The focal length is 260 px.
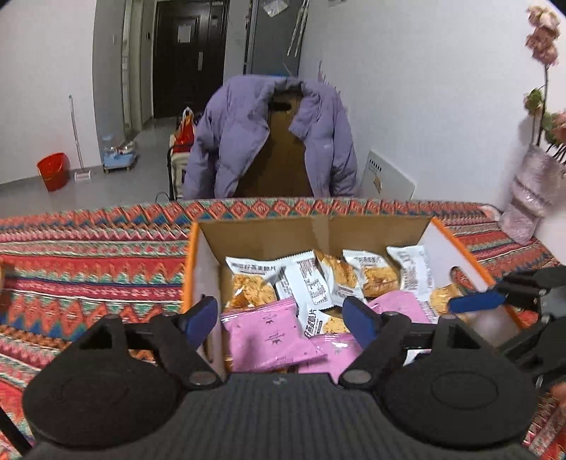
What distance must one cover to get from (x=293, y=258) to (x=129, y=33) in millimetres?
3768

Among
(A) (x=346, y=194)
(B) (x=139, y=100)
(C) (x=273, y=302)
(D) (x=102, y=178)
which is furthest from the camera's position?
(B) (x=139, y=100)

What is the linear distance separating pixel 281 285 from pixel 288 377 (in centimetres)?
22.4

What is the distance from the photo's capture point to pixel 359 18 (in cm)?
119.7

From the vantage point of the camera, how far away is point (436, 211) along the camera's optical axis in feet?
1.684

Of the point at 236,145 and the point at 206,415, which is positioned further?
the point at 236,145

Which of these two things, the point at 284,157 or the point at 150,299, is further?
the point at 284,157

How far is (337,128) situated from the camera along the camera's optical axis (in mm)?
984

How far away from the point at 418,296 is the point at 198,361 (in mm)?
302

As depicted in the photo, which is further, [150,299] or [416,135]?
[416,135]

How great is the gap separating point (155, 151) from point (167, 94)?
5.871 ft

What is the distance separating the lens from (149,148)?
2660mm

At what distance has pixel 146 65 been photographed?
3017 millimetres

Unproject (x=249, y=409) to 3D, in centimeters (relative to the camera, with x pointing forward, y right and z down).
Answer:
(4.8, -0.7, 3.8)

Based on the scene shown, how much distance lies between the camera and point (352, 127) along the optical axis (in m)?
1.534

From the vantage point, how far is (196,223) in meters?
0.268

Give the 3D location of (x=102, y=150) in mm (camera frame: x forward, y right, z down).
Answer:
(2046, -1738, -829)

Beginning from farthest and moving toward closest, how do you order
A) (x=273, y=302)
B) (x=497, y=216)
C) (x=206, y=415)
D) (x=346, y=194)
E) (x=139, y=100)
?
(x=139, y=100) > (x=346, y=194) > (x=497, y=216) > (x=273, y=302) > (x=206, y=415)

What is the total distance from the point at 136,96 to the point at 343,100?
2.986m

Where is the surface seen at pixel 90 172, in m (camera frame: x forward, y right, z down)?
(2.038, -1.863, -0.618)

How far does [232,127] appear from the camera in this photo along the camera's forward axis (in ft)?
3.032

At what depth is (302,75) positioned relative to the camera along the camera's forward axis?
2.276 m

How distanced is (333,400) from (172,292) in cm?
26.4
